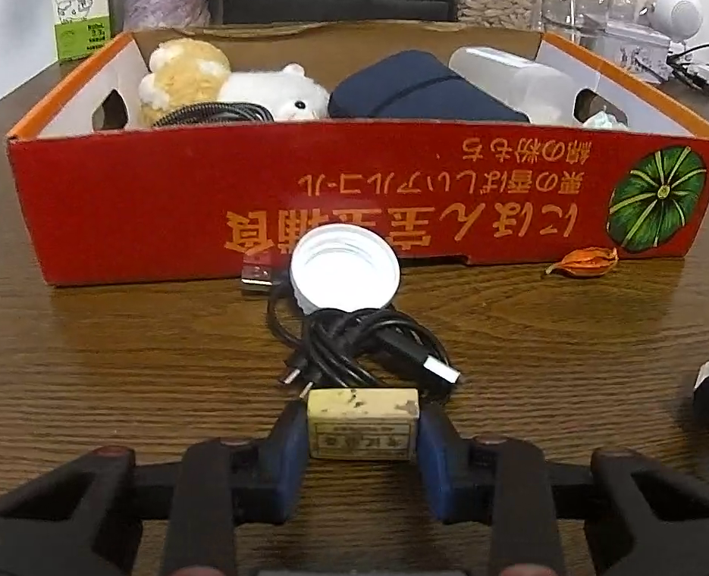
- I want to know how far the surface at (205, 322) is from the camera.
A: 356 mm
B: 140 mm
C: 223 mm
- C
- How far away from the viewer does the surface at (309, 7) sit?
A: 282 mm
B: 584 mm
- B
- What is the depth value of the surface at (553, 405)?
A: 85 mm
B: 192 mm
C: 128 mm
- B
- What depth does the camera see the surface at (357, 370) at?
A: 294 mm
B: 179 mm
C: 484 mm
- B
